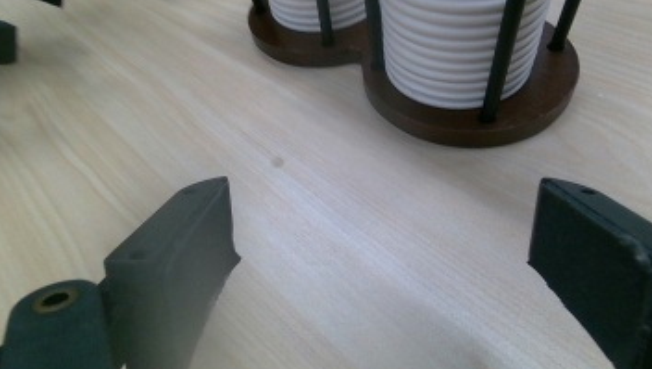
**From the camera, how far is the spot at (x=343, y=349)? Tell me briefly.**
The z-distance from the camera to the spot at (x=343, y=349) is 14.0 cm.

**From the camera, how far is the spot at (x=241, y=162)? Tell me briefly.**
The z-distance from the camera to the spot at (x=241, y=162) is 20.0 cm.

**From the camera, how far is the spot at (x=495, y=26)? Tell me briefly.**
The z-distance from the camera to the spot at (x=495, y=26) is 14.8 cm.

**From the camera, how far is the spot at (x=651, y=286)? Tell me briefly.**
The z-distance from the camera to the spot at (x=651, y=286) is 6.1 cm.

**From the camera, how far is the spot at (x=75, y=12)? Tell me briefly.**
The z-distance from the camera to the spot at (x=75, y=12) is 33.0 cm.

